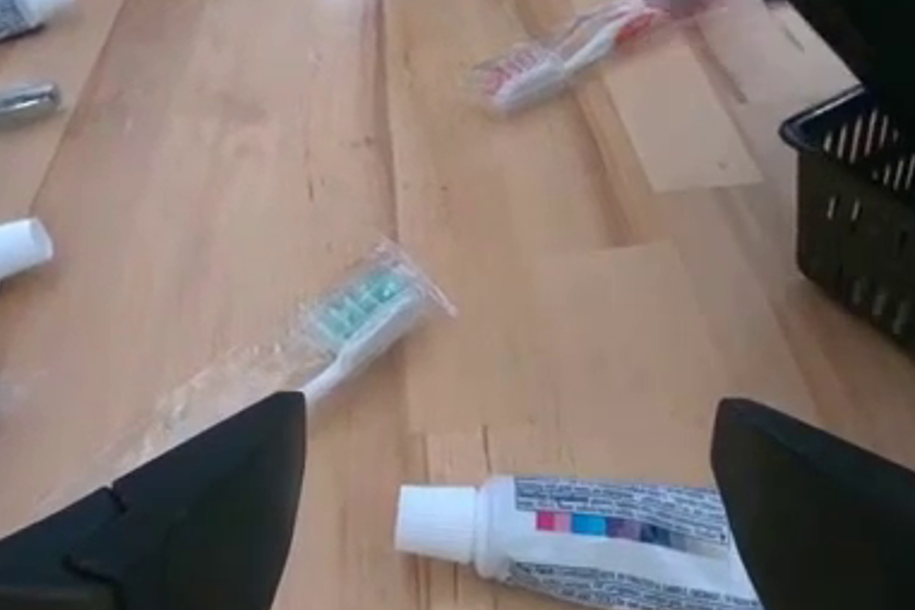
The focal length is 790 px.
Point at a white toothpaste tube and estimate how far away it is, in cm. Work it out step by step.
Pixel: (616, 546)
Edge pixels: (578, 601), (593, 482)
Apparent size = √((593 − 578)² + (601 − 482)²) = 120 px
Real size ≈ 2.6 cm
Distance from the camera = focal length × real size ÷ apparent size = 790 × 2.6 ÷ 120 = 17.1 cm
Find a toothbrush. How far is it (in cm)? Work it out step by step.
Pixel: (387, 298)
Edge pixels: (337, 289), (380, 353)
Apparent size = √((380 − 337)² + (353 − 289)²) = 77 px
Real size ≈ 2.4 cm
Distance from the camera = focal length × real size ÷ apparent size = 790 × 2.4 ÷ 77 = 24.6 cm
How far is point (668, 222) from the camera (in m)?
0.270
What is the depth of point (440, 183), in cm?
29.2
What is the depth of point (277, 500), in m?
0.093
